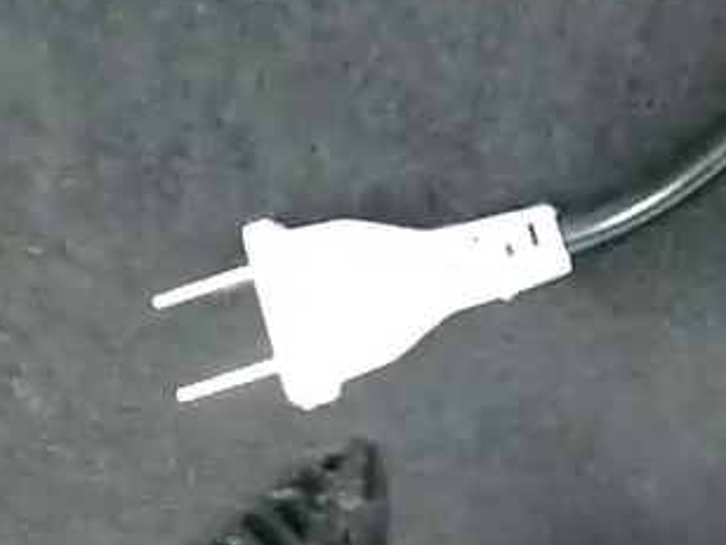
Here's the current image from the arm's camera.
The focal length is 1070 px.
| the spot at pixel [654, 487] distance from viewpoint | 0.161 meters. |
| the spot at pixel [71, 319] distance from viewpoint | 0.162 meters. |
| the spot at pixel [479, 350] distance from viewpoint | 0.153 meters. |
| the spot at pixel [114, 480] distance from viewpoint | 0.179 meters. |
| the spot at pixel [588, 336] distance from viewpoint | 0.148 meters. |
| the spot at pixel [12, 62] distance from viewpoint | 0.141 meters. |
